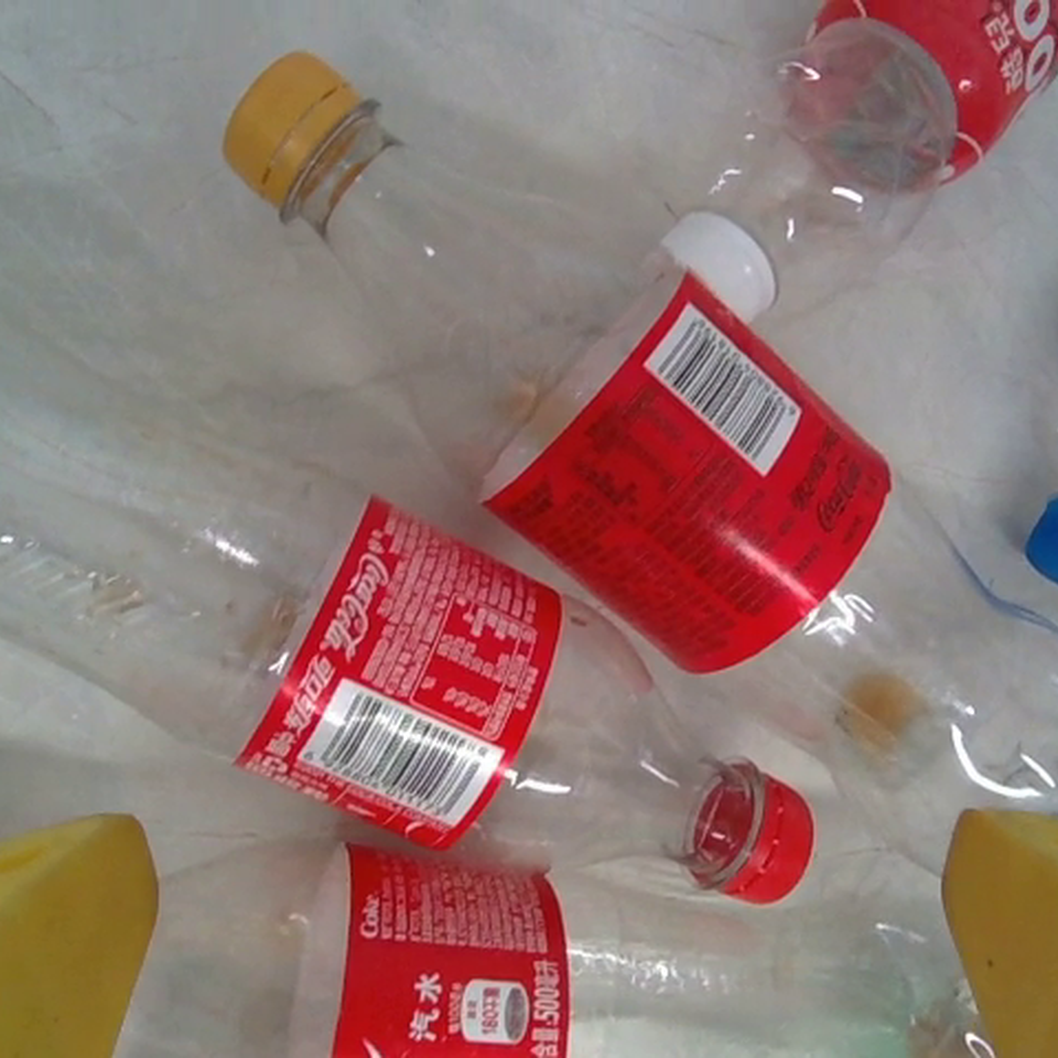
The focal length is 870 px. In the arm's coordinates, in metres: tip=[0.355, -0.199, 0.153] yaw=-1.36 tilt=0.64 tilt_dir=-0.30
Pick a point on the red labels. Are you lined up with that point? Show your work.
Red labels: pixel (411, 673)
Where the gripper would land if lowered straight down: (415, 757)
Gap right in the picture ≈ -0.001 m
Gap up in the picture ≈ 0.016 m
Picture right, in the arm's axes = (cos(yaw), sin(yaw)) = (cos(-1.36), sin(-1.36)) = (0.209, -0.978)
Picture up, in the arm's axes = (-sin(yaw), cos(yaw)) = (0.978, 0.209)
Move = gap right × picture right + gap up × picture up = -0.001 × (0.209, -0.978) + 0.016 × (0.978, 0.209) = (0.015, 0.004) m
New position = tip + move = (0.355, -0.199) + (0.015, 0.004) = (0.370, -0.195) m
Length of the move = √(0.015² + 0.004²) = 0.016 m
Lined up (within 0.02 m)? 0.016 < 0.02, so yes
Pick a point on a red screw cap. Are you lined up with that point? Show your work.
Red screw cap: pixel (783, 845)
Where the gripper would land if lowered straight down: (415, 757)
Gap right in the picture ≈ 0.088 m
Gap up in the picture ≈ -0.027 m
Picture right, in the arm's axes = (cos(yaw), sin(yaw)) = (cos(-1.36), sin(-1.36)) = (0.209, -0.978)
Picture up, in the arm's axes = (-sin(yaw), cos(yaw)) = (0.978, 0.209)
Move = gap right × picture right + gap up × picture up = 0.088 × (0.209, -0.978) + (-0.027) × (0.978, 0.209) = (-0.008, -0.092) m
New position = tip + move = (0.355, -0.199) + (-0.008, -0.092) = (0.347, -0.291) m
Length of the move = √((-0.008)² + (-0.092)²) = 0.092 m
Lined up (within 0.02 m)? 0.092 ≥ 0.02, so no
